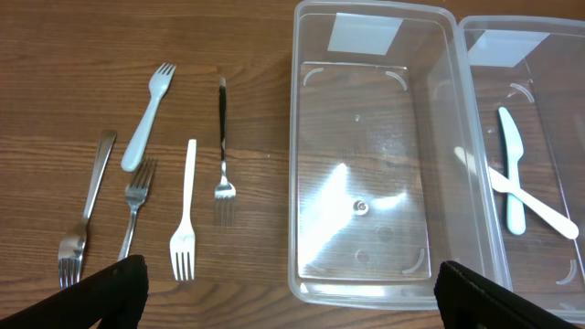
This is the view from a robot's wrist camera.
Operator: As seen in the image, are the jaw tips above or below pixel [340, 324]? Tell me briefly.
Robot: The jaw tips appear above pixel [340, 324] in the image.
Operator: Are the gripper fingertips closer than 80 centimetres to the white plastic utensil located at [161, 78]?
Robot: Yes
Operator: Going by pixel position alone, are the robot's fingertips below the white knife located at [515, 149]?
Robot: Yes.
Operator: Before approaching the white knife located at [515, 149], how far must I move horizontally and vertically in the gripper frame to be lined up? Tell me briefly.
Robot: Move 29.2 centimetres right and 7.9 centimetres down.
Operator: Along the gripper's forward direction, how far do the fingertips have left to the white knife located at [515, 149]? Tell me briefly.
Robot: I'd say 28.8 centimetres.
